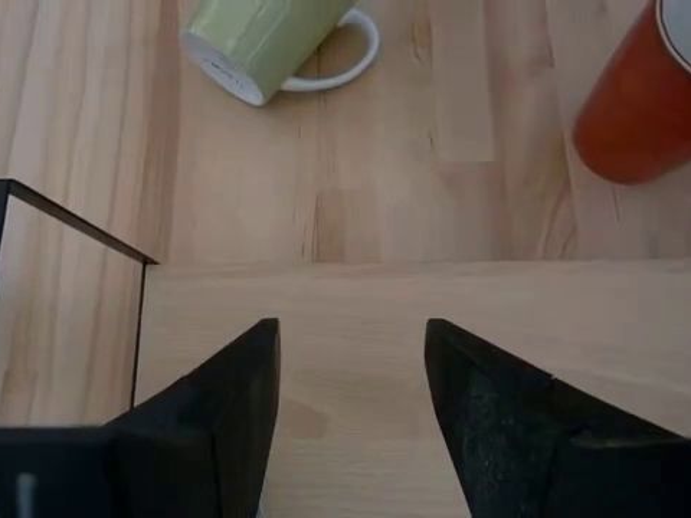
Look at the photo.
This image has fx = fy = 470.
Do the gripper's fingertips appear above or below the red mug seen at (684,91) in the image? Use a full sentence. The gripper's fingertips appear below the red mug seen at (684,91) in the image.
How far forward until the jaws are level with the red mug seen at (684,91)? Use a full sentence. The gripper's remaining advance to be level with the red mug seen at (684,91) is 156 mm.
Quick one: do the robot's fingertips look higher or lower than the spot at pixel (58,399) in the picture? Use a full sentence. In the picture, the robot's fingertips appear higher than the spot at pixel (58,399).
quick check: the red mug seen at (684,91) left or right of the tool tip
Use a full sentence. Relative to my fingers, the red mug seen at (684,91) is on my right.
